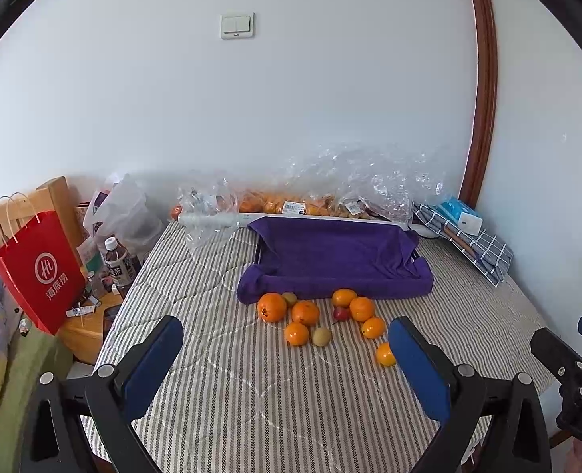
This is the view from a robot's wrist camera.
[request] the depth at the bottle @ (x=117, y=266)? No need to be exact. Say it as you would aloud.
[reply] Forty-five centimetres
[request] For the log: distance between the bottle @ (x=117, y=266) and the purple towel @ (x=337, y=260)? No need to be exact. Say it as you would aloud.
[reply] Forty-eight centimetres
[request] For this image, is the camera closer to the small red fruit @ (x=341, y=314) or not, when compared with the purple towel @ (x=337, y=260)? (Y/N)
[reply] Y
[request] Given 30 centimetres, is the point at (x=339, y=212) nearer the camera than that? (Y/N)
[reply] N
[request] Tell me the distance from the viewpoint to the point at (x=316, y=327). No need to be exact. Say it as you would aloud.
[reply] Thirty-five centimetres
[request] Next, the distance between the point at (x=459, y=342) and the small red fruit @ (x=341, y=314). No need to be exact. Say it as you would aloud.
[reply] Twenty-two centimetres
[request] Depth reading at the point at (x=419, y=438)? No need to be exact. Say it as you would aloud.
[reply] Nineteen centimetres
[request] I'm wondering how far the point at (x=316, y=327) is from the point at (x=331, y=364). No need to be exact. Say it as you would aloud.
[reply] Seven centimetres
